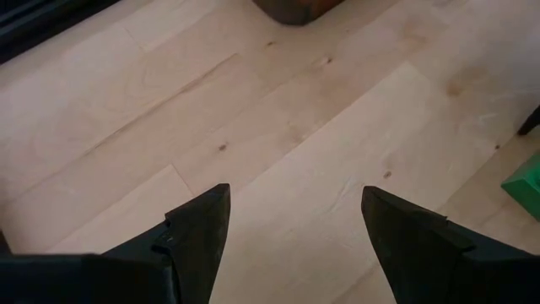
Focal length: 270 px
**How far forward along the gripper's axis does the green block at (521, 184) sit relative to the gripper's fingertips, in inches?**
2.5in.

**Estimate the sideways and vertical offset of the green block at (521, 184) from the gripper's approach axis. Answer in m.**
The gripper should go 0.154m right and 0.023m down.

